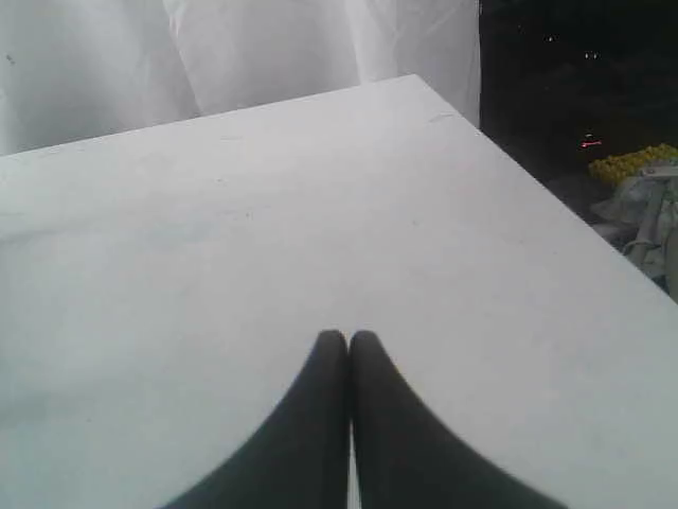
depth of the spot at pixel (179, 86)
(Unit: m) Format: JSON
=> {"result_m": 0.76}
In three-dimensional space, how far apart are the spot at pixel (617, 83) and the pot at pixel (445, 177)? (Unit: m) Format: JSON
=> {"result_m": null}
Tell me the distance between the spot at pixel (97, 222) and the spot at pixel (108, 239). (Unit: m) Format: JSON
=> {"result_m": 0.04}
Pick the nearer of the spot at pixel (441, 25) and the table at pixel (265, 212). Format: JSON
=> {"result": "table at pixel (265, 212)"}
